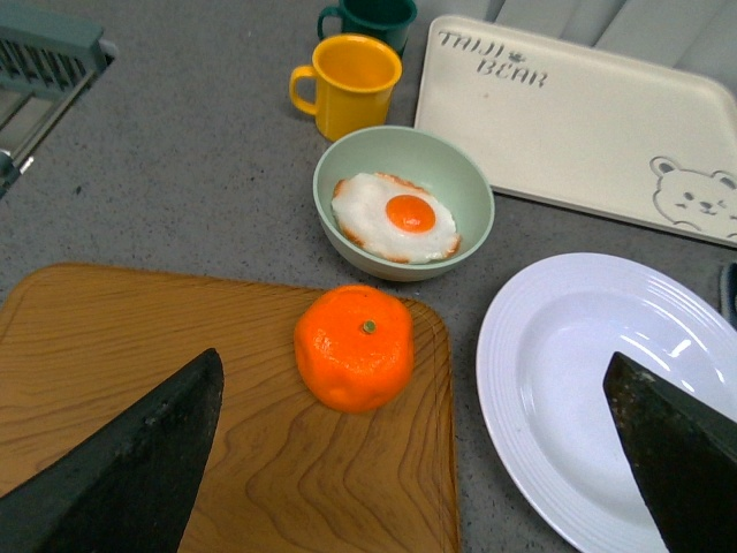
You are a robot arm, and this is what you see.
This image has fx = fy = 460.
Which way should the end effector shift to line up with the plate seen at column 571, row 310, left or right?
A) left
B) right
B)
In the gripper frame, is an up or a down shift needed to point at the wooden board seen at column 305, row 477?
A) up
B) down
B)
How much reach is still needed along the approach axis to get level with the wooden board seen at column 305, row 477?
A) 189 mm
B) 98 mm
B)
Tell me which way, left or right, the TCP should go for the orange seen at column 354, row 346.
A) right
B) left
B)
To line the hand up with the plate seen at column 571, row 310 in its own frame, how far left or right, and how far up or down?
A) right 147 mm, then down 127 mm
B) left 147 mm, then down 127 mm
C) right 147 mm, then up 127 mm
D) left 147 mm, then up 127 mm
A)
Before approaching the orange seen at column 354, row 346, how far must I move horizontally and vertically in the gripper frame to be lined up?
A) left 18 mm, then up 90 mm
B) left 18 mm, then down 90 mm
B)
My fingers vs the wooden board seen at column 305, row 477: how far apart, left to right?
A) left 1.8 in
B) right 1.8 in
A)
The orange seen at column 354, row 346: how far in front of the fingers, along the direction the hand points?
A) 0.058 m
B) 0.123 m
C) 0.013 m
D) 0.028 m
B)
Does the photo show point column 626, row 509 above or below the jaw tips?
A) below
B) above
A)
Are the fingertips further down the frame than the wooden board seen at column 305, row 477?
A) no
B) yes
A)
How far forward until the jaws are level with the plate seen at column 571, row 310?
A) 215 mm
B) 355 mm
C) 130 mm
A)
